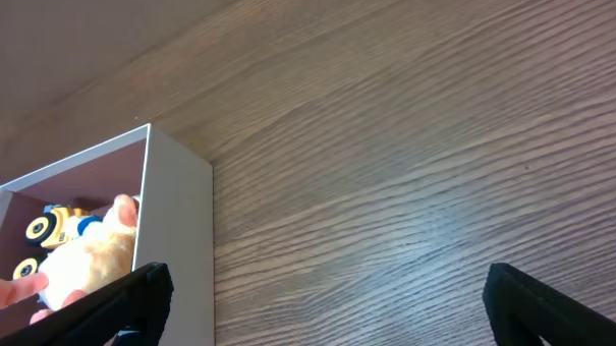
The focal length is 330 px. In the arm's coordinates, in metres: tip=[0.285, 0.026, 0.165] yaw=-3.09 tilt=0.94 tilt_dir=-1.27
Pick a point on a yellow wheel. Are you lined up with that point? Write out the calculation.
Yellow wheel: at (42, 227)
Going straight down, the gripper lands at: (401, 311)
Offset right in the picture ~ -0.342 m
Offset up in the picture ~ 0.078 m
Picture right, in the arm's axes = (cos(yaw), sin(yaw)) = (cos(-3.09), sin(-3.09)) = (-0.999, -0.052)
Picture up, in the arm's axes = (-sin(yaw), cos(yaw)) = (0.052, -0.999)
Move = offset right * picture right + offset up * picture up = -0.342 * (-0.999, -0.052) + 0.078 * (0.052, -0.999) = (0.346, -0.060) m
New position = tip + move = (0.285, 0.026) + (0.346, -0.060) = (0.631, -0.034) m
Length of the move = sqrt(0.346**2 + (-0.060)**2) = 0.351 m
Lined up (within 0.02 m)? 0.351 >= 0.02, so no
